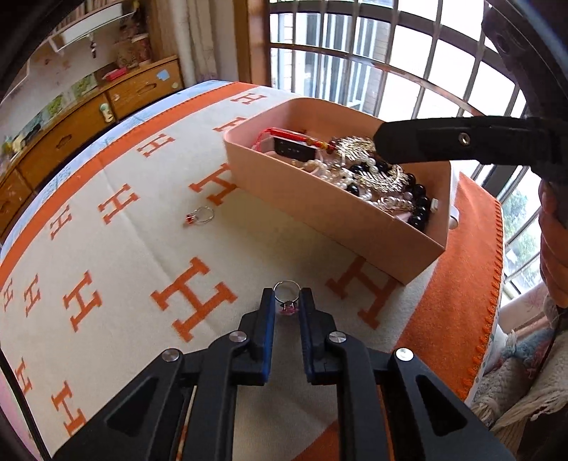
the spot at (156, 134) distance from viewpoint (mm): 258
depth at the spot at (224, 328) (mm): 122
camera range gap the spot at (258, 81) over the spot at (268, 190) (mm): 552
camera-nearest of the spot at (146, 234) and the spot at (239, 388): spot at (239, 388)
viewer distance to the spot at (207, 166) (mm): 206
the spot at (207, 166) to the spot at (146, 234) dist (mm): 93
